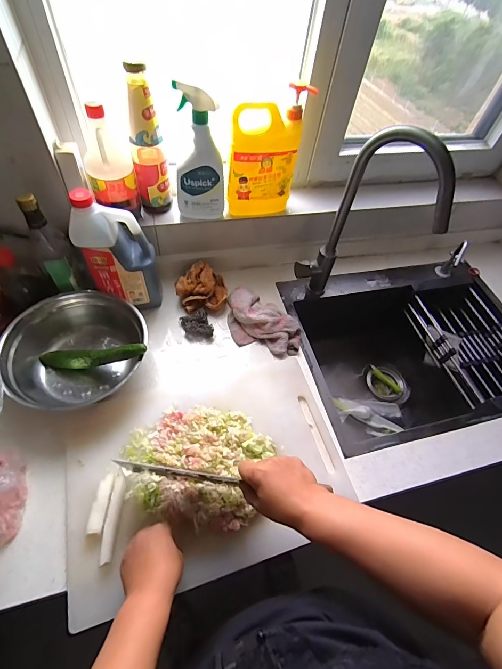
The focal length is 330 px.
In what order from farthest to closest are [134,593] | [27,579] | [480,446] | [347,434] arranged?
1. [347,434]
2. [480,446]
3. [27,579]
4. [134,593]

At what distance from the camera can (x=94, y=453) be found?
57.8 cm

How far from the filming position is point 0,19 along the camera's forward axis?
0.441 m

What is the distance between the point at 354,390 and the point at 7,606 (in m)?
0.859

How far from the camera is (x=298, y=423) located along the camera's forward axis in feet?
2.151

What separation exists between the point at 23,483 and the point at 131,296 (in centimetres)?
39.2

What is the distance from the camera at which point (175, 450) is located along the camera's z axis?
0.573 m

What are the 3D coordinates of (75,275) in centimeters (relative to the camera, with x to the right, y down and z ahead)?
(-36.5, -12.4, 69.0)

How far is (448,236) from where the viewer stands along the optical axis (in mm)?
1046

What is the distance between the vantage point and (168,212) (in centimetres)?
79.1

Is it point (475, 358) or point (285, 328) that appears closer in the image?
point (285, 328)

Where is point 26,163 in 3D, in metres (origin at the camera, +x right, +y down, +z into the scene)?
(-0.399, -0.303, 0.587)

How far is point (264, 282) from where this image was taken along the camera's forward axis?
0.891 m

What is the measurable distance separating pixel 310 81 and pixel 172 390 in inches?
27.85

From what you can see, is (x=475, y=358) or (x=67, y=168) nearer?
(x=67, y=168)

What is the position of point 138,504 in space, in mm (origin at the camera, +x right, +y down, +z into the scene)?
(-180, 273, 530)

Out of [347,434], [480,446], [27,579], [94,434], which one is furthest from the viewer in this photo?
[347,434]

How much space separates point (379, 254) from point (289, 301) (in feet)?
1.190

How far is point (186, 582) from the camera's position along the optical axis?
473 millimetres

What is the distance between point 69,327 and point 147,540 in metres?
0.411

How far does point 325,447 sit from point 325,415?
66 mm

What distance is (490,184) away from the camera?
975 millimetres

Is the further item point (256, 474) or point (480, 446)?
point (480, 446)
